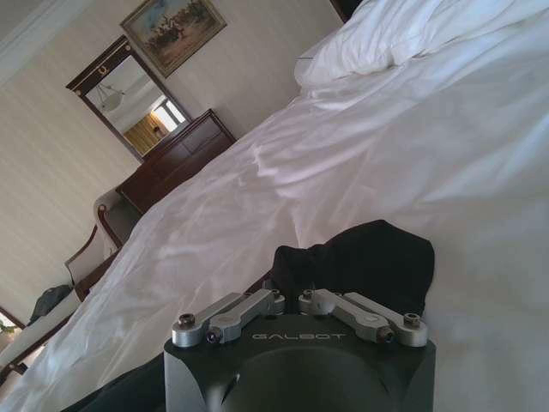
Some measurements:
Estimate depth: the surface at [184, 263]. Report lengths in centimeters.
57.9
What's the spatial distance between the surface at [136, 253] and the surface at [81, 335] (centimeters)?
32.4
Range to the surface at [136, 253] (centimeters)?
88.7
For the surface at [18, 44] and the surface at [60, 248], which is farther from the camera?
surface at [60, 248]
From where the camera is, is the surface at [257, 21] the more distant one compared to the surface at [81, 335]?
Yes.
